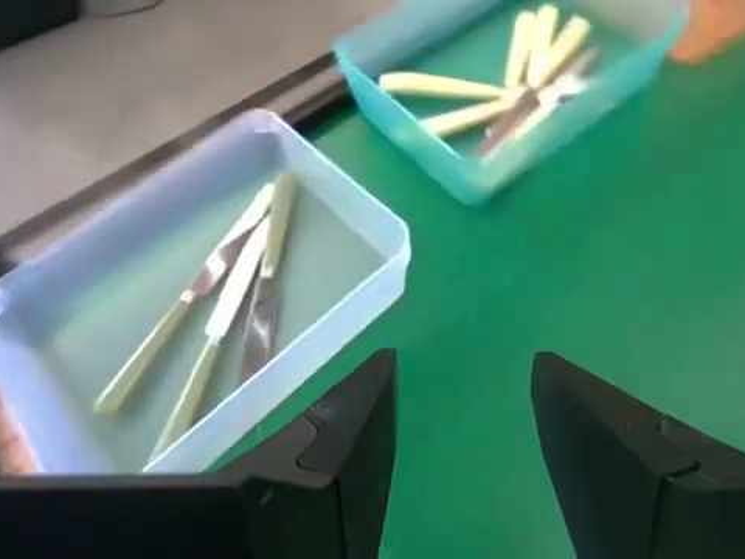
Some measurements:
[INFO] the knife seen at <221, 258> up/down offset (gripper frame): Down by 2.5 inches.
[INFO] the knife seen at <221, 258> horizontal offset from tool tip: Left by 6.8 inches.
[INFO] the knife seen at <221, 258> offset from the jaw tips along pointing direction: 11.6 inches.
